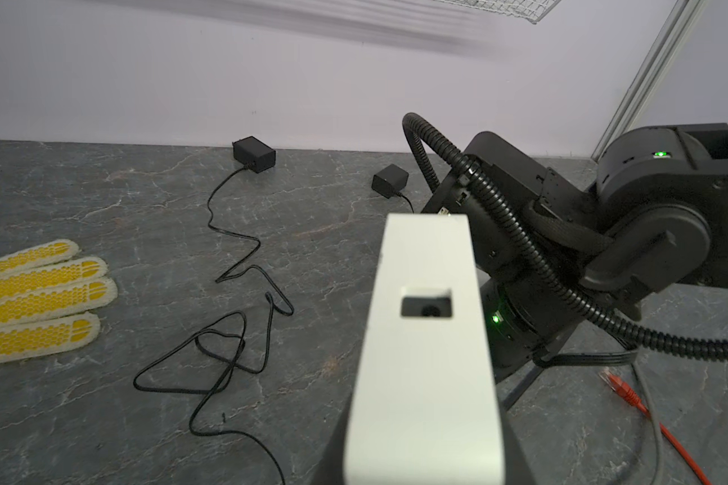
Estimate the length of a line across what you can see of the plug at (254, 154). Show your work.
Real span: about 6.2 cm
Edge pixels: (234, 142), (273, 166)
Apparent span = sqrt((273 - 234)^2 + (166 - 142)^2) = 46 px
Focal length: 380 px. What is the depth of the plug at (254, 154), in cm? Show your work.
Distance = focal length * real span / apparent span = 380 * 6.2 / 46 = 51.2 cm
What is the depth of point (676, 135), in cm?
21.2
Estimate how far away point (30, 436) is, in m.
0.263
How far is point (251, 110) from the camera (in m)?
0.586
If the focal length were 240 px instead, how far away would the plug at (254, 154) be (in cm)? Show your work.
Distance = focal length * real span / apparent span = 240 * 6.2 / 46 = 32.3 cm
